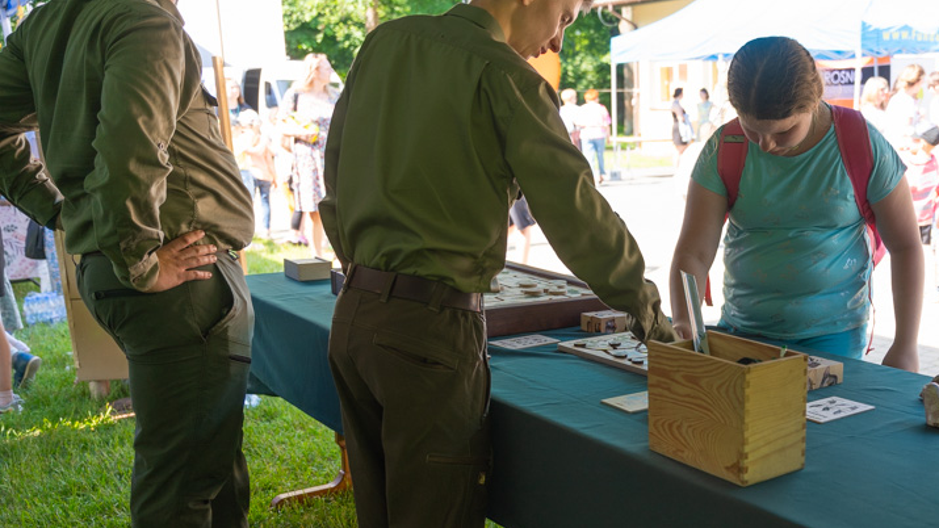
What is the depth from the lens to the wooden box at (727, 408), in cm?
122.8
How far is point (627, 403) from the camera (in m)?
1.561
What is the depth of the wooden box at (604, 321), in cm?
213.1
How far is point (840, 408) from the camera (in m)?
1.503
